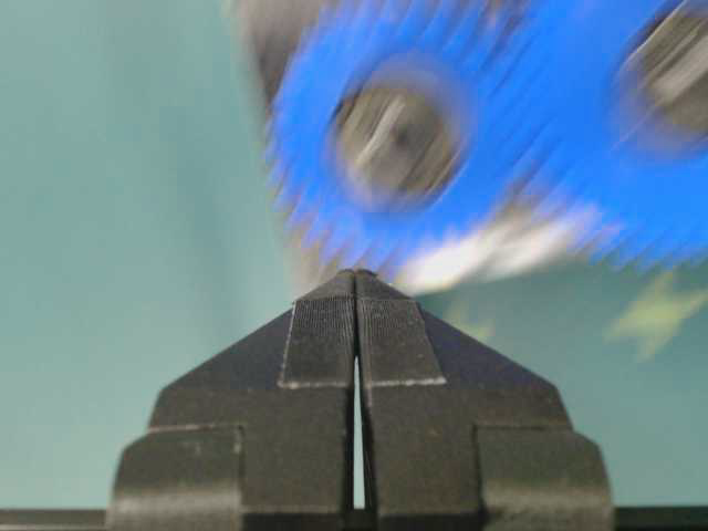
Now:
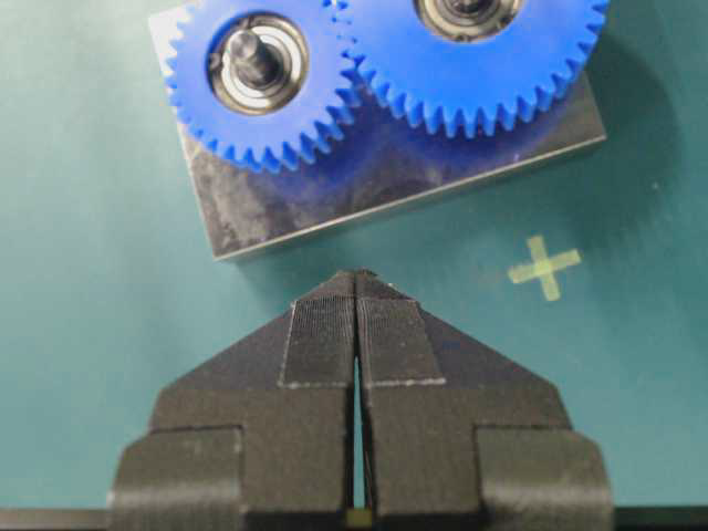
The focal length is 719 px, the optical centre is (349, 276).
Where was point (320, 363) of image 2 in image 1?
on the gripper
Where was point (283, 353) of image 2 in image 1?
on the gripper
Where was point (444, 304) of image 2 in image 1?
hidden
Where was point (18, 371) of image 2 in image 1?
[67, 396]
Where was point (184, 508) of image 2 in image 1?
on the gripper
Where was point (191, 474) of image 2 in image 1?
on the gripper
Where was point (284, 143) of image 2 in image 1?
hidden
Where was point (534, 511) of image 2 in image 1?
on the gripper
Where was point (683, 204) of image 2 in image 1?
out of view
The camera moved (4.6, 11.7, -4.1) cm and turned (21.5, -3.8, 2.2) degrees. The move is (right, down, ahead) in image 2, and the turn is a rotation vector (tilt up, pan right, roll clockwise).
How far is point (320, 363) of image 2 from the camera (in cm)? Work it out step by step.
Same point in image 1: it moves with the camera, so can't triangulate
Estimated depth ≈ 10.2 cm
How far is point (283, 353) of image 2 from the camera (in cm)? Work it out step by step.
Same point in image 1: it moves with the camera, so can't triangulate
Estimated depth ≈ 10.4 cm
